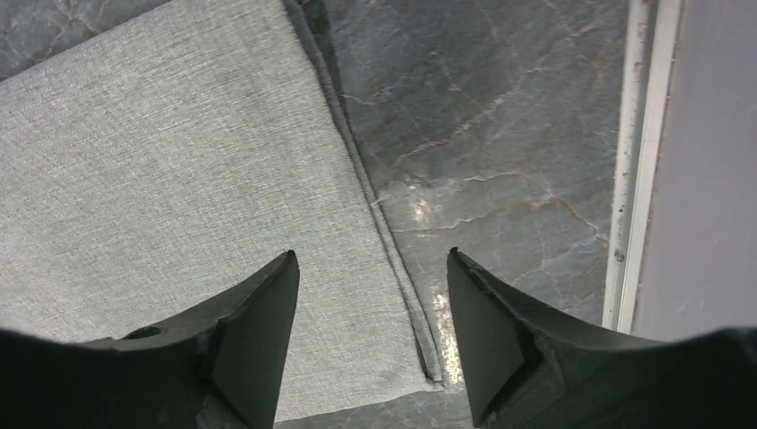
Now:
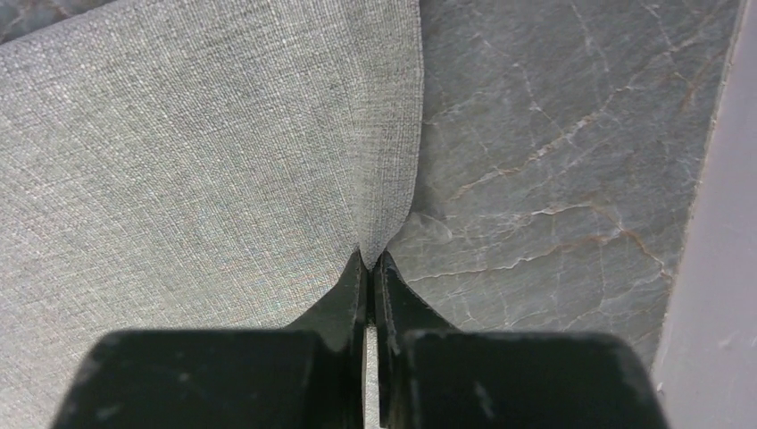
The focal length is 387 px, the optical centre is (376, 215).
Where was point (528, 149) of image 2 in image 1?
[454, 124]
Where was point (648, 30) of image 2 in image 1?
[548, 19]
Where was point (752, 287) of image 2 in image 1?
[687, 252]
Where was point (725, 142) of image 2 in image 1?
[639, 116]
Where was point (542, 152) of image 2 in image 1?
[466, 126]
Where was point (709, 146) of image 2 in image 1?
[624, 119]
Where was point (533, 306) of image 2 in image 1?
[478, 262]
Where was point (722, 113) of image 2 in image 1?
[631, 89]
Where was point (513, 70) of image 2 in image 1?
[431, 57]
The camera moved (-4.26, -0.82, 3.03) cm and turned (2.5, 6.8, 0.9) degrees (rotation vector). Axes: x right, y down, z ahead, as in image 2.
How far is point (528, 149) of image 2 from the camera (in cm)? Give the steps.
Same point in image 1: (454, 124)
Lens distortion: small
With the camera's turn undone = (454, 124) rotated by (-2.5, -6.8, -0.9) degrees = (405, 142)
Parallax in x = 405 - 528 = -123 px
Pixels from centre = 405 - 376 = 29 px
Depth = (focal length * move right - pixels from centre * move ahead) / parallax = (387 * (-4.26) - 29 * 3.03) / (-123) = (-1648.62 - 87.87) / (-123) = -1736.49 / (-123) = 14.1 cm
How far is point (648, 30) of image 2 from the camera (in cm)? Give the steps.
Same point in image 1: (548, 19)
Lens distortion: small
With the camera's turn undone = (548, 19) rotated by (-2.5, -6.8, -0.9) degrees = (490, 45)
Parallax in x = 490 - 648 = -158 px
Pixels from centre = 490 - 376 = 114 px
Depth = (focal length * move right - pixels from centre * move ahead) / parallax = (387 * (-4.26) - 114 * 3.03) / (-158) = (-1648.62 - 345.42) / (-158) = -1994.04 / (-158) = 12.6 cm
